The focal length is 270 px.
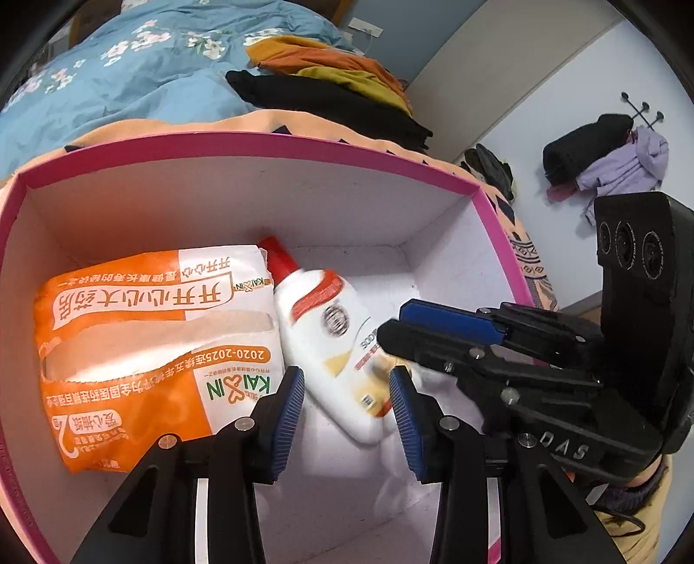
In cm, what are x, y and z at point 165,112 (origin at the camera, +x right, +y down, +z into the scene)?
(-31.1, -33.0, 28.3)

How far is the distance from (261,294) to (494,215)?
0.165 metres

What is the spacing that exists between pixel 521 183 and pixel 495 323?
1.547 m

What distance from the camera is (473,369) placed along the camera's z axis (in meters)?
0.090

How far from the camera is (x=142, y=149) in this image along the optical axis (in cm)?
7.2

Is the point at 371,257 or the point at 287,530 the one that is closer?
the point at 287,530

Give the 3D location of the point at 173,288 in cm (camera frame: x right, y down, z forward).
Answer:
(-7.1, -0.7, 9.2)

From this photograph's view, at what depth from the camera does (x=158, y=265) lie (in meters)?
0.094

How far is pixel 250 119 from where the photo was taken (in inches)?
9.20

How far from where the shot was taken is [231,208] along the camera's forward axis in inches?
5.19

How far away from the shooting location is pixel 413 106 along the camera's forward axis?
1.665 meters

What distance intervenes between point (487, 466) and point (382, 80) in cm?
87.1

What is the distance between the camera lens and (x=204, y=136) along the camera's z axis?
0.083 metres

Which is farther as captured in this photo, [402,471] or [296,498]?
[402,471]

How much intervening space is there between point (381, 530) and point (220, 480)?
17.7 centimetres

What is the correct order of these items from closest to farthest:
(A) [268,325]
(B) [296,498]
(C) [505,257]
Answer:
1. (A) [268,325]
2. (B) [296,498]
3. (C) [505,257]

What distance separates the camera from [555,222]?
3.469ft

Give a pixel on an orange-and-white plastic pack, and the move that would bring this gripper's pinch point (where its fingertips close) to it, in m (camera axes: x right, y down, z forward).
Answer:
(152, 347), offset (-0.071, -0.020, -0.054)
